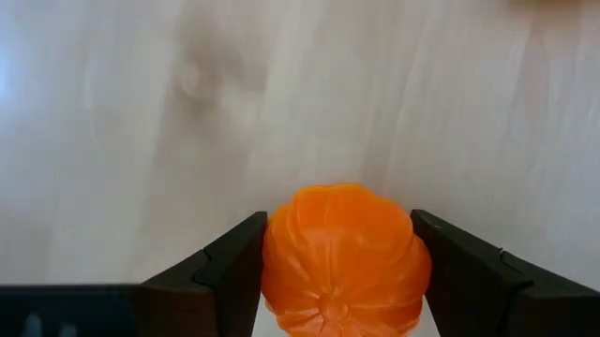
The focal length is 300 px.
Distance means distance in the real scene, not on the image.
[request] Any idea how far the spot at [231, 309] is from the spot at [307, 321]? Round it.
[reply] 2 centimeters
[request] How far back from the lens is the orange at pixel [346, 259]? Round it.
[reply] 8 centimeters
[request] Are the camera and the spot at [123, 196] more than 20 centimeters apart?
[reply] No
[request] Could you check which is nearer to the camera, the spot at [231, 309] or the spot at [106, 202]?
[reply] The spot at [231, 309]
[request] I'd like the distance from the camera to the spot at [82, 30]. Round it.
[reply] 13 centimeters
[request] How far away does the spot at [307, 321] sit from the point where this was shot? Round it.
[reply] 8 centimeters
[request] Does the spot at [152, 15] fall at a range of less than 31 centimeters from the camera?
[reply] Yes
[request] How far off is the spot at [177, 244] from whoever took this picture? Round it.
[reply] 13 centimeters
